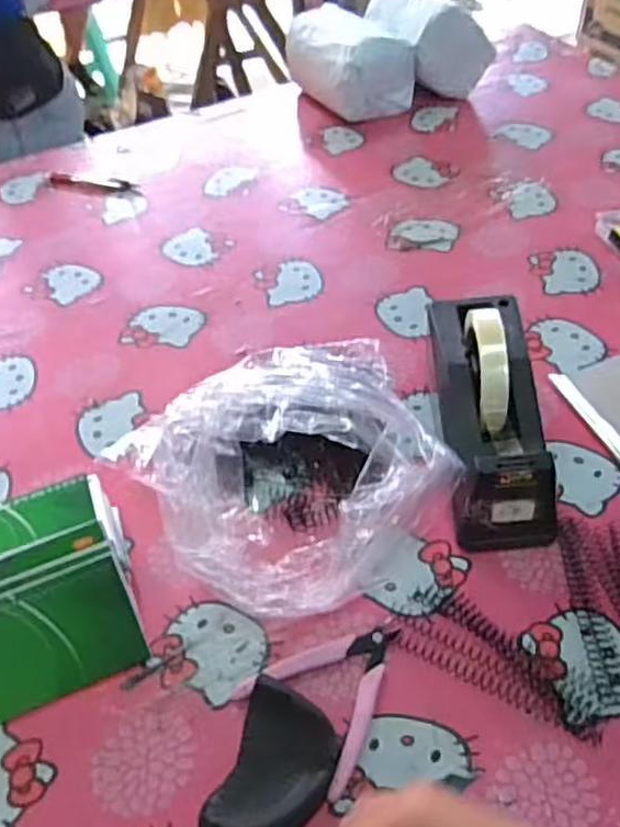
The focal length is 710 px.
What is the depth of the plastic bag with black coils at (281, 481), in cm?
53.7
